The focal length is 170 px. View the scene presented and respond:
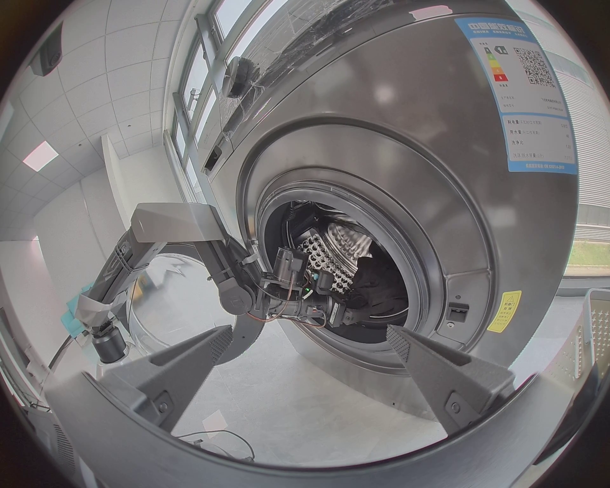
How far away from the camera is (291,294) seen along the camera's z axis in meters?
0.28

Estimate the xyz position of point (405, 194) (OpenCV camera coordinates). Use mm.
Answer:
(83, -40, 120)

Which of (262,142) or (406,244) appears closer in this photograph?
(406,244)

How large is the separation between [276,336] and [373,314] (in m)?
0.60

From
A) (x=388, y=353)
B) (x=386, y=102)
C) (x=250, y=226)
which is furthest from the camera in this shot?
(x=250, y=226)

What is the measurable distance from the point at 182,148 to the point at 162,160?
0.74m

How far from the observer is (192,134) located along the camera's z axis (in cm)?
189.1

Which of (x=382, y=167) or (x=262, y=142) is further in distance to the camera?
(x=262, y=142)

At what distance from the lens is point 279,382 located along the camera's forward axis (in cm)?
52.2

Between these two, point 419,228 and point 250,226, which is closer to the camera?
point 419,228

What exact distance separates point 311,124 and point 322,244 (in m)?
0.49

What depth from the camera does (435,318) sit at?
0.15 meters

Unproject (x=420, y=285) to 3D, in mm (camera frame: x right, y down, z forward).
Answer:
(119, 43, 146)

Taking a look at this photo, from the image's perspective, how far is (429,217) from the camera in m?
0.12

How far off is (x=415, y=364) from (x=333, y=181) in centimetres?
16.6

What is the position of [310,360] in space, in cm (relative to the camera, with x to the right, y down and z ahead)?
(2.0, 44.8, 55.1)

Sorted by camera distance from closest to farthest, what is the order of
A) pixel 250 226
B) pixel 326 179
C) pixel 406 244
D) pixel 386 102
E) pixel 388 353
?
pixel 386 102
pixel 406 244
pixel 326 179
pixel 388 353
pixel 250 226

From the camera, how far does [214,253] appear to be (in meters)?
0.23

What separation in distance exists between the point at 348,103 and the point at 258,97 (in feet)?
0.38

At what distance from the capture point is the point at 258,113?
0.545 ft

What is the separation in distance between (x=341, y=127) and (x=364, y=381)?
1.682ft

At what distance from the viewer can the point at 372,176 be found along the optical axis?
0.13m

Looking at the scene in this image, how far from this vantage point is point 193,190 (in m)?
2.98
